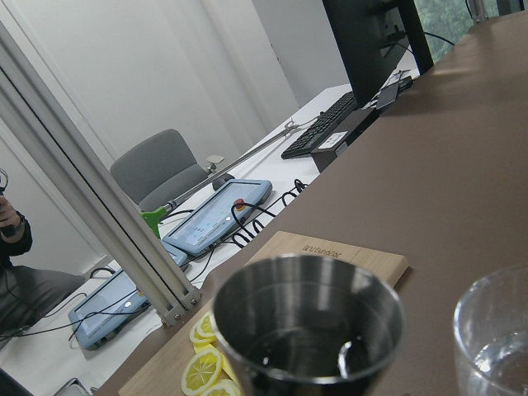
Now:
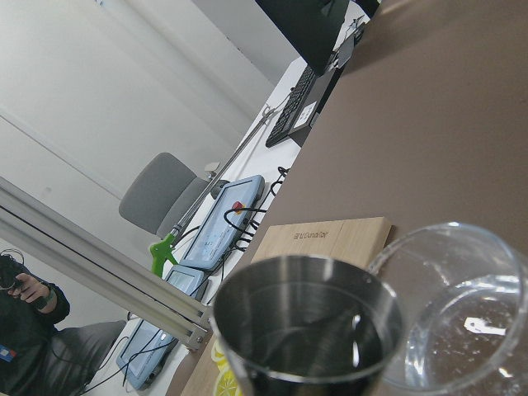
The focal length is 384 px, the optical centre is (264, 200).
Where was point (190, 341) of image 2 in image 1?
[167, 316]
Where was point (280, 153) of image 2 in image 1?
[294, 167]
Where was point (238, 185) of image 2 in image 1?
[243, 183]
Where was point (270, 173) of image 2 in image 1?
[279, 183]
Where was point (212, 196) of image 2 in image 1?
[213, 186]
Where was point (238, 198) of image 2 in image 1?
[242, 196]
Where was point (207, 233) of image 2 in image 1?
[199, 219]
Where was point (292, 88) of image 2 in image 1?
[321, 112]
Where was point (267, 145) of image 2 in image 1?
[283, 156]
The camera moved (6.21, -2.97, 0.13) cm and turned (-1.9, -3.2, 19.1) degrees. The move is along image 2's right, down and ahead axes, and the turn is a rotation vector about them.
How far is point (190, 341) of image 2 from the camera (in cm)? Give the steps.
In image 1: (167, 316)
Lens distortion: small
Without the rotation = (167, 316) rotated by (1.9, 3.2, -19.1) degrees = (230, 323)
Shift in x = 230 - 190 = 40 px
Pixels from centre = 230 - 264 = -34 px
Depth = (focal length * move right - pixels from centre * move ahead) / shift = (384 * 6.21 - (-34) * 0.13) / 40 = (2384.64 - (-4.42)) / 40 = 2389.06 / 40 = 59.7 cm
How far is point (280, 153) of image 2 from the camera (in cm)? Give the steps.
In image 1: (294, 167)
Lens distortion: small
Without the rotation = (294, 167) rotated by (1.9, 3.2, -19.1) degrees = (301, 143)
Shift in x = 301 - 280 = 21 px
Pixels from centre = 301 - 264 = 37 px
Depth = (focal length * move right - pixels from centre * move ahead) / shift = (384 * 6.21 - 37 * 0.13) / 21 = (2384.64 - 4.81) / 21 = 2379.83 / 21 = 113.3 cm
